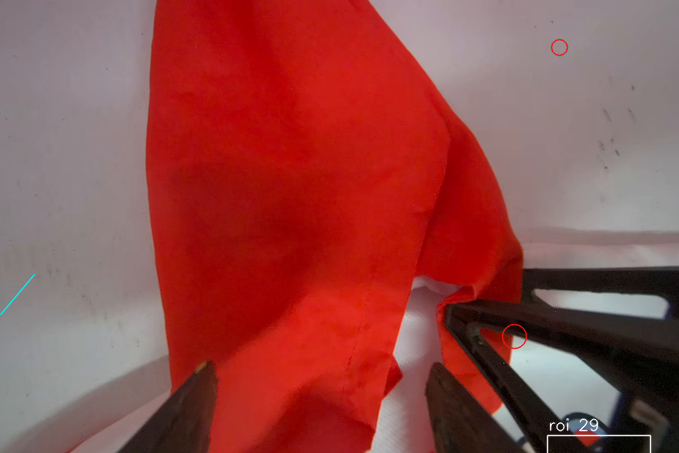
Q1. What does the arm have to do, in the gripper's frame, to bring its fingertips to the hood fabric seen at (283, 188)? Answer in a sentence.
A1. The gripper-frame move from the fingertips to the hood fabric seen at (283, 188) is 1.8 centimetres to the left, 3.2 centimetres up and 8.1 centimetres forward.

